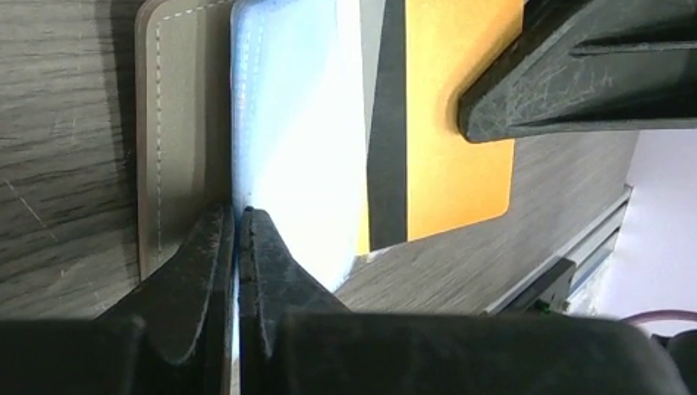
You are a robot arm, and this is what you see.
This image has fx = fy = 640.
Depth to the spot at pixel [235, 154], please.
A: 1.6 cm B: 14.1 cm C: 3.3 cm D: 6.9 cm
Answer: B: 14.1 cm
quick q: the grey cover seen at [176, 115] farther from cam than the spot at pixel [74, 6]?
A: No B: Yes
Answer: B: Yes
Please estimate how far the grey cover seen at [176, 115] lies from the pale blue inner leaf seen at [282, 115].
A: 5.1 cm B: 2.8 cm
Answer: B: 2.8 cm
